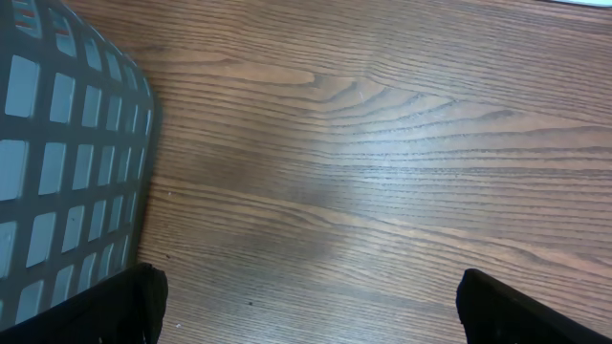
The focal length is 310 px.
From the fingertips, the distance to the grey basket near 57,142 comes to 14.5 centimeters.
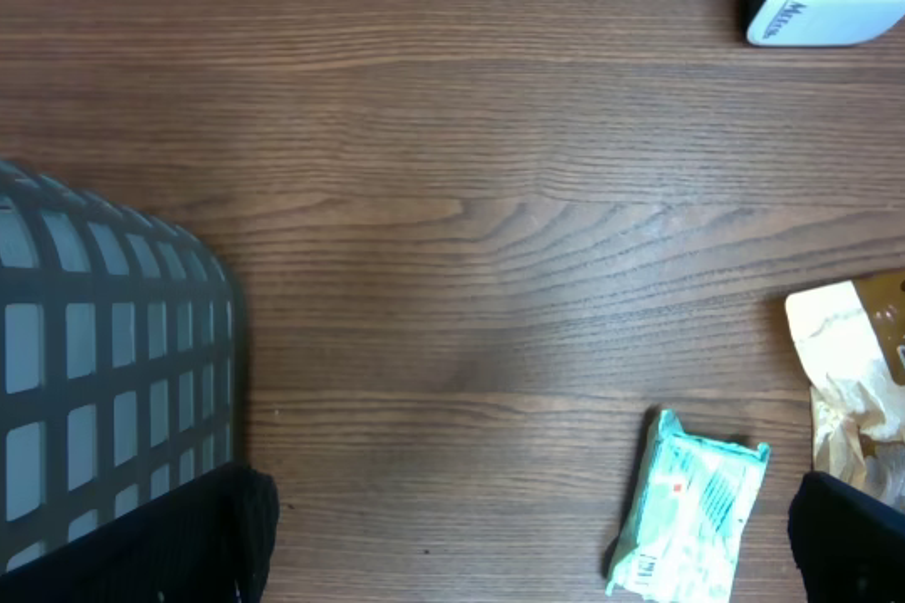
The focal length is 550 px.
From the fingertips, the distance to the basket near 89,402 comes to 17.0 centimeters.
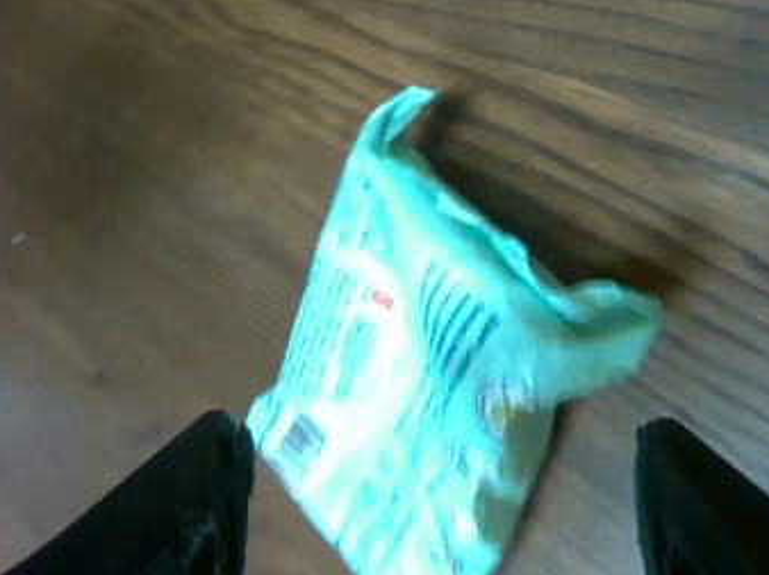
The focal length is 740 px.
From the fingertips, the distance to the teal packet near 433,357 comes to 5.1 centimeters.
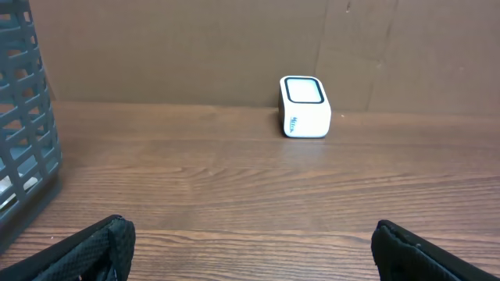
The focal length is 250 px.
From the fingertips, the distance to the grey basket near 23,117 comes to 28.3 centimeters.
